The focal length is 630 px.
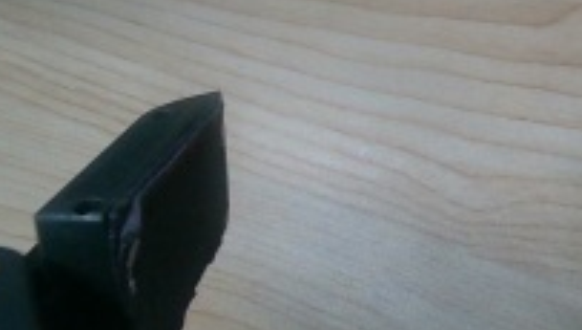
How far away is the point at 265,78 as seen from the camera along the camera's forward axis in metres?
0.18

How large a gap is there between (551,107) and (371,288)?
63 mm

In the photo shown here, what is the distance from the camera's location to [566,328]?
0.11 m

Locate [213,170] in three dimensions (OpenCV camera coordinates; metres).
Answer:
(-0.011, 0.001, 0.095)

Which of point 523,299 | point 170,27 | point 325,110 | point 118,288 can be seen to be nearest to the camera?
point 118,288

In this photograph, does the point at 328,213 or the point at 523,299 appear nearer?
the point at 523,299

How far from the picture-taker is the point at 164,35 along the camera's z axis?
202 millimetres

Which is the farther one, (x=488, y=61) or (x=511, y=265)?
(x=488, y=61)

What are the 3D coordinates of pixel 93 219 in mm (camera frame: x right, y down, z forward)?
(-19, 5, 67)

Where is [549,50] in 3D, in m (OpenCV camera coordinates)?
(0.069, -0.030, 0.156)

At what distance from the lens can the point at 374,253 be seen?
13.5 centimetres

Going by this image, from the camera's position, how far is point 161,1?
21.4 centimetres

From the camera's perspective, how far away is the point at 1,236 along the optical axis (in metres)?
0.17

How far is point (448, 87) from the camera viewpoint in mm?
158

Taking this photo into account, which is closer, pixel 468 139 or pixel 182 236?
pixel 182 236

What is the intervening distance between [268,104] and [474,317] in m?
0.08

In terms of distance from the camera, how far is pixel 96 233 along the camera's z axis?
2.66 inches

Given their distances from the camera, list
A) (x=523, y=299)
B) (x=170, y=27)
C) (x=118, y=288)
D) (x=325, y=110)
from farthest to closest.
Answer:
(x=170, y=27) → (x=325, y=110) → (x=523, y=299) → (x=118, y=288)

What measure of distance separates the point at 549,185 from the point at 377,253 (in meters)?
0.04

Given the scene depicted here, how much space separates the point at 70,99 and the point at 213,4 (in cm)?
5.3

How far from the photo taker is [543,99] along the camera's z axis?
0.483 ft

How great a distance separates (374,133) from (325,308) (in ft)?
0.15

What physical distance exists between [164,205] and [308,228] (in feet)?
0.22
